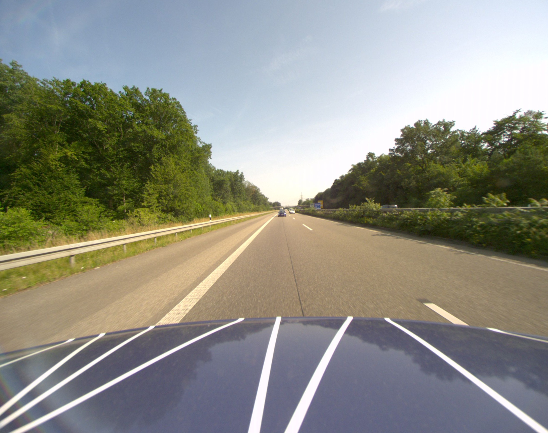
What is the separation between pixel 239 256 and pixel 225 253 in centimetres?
88

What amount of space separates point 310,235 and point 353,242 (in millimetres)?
3501

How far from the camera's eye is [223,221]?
21.9m

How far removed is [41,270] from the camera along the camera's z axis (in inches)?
216

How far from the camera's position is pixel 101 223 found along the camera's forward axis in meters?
22.7

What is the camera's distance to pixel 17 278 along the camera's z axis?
192 inches

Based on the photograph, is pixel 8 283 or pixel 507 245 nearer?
pixel 8 283

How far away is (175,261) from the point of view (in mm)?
7476

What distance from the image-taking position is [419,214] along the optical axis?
11105mm

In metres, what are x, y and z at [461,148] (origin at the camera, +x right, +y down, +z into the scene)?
(47.75, -17.13, 51.92)

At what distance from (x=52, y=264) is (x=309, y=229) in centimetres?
1399

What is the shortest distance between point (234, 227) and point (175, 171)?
17.2 m

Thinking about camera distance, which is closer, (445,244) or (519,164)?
(445,244)

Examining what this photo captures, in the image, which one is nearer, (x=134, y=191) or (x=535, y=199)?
(x=535, y=199)

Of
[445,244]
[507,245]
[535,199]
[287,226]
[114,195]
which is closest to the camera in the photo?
[507,245]

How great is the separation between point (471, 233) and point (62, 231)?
113 ft

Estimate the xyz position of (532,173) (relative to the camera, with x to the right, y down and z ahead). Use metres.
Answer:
(31.95, -5.30, 25.13)

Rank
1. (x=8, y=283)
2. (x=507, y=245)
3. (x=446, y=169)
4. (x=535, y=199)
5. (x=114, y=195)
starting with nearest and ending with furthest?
(x=8, y=283)
(x=507, y=245)
(x=535, y=199)
(x=114, y=195)
(x=446, y=169)

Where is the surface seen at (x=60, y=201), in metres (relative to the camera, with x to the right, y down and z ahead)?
(-28.57, -1.97, 28.95)

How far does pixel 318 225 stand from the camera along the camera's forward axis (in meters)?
19.5

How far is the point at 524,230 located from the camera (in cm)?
596

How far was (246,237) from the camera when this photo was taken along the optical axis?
42.4 feet

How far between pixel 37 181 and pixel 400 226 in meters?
42.0
